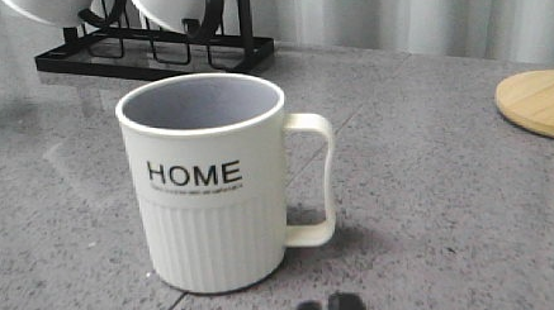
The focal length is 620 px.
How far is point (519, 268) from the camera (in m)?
0.34
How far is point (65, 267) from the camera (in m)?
0.35
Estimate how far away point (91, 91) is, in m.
0.60
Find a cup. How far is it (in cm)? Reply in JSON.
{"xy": [202, 134], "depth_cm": 27.4}
